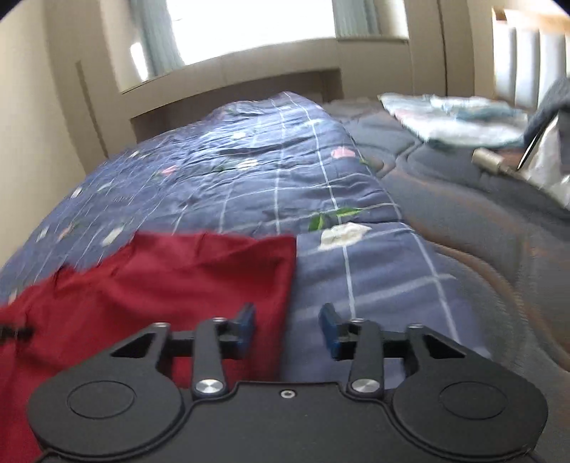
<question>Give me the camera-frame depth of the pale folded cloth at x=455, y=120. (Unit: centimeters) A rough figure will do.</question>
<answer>61</answer>
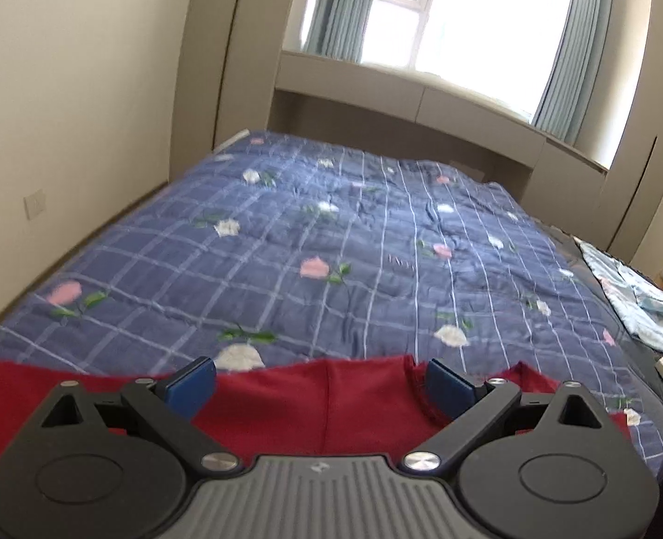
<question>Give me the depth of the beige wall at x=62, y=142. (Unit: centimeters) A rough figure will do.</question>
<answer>91</answer>
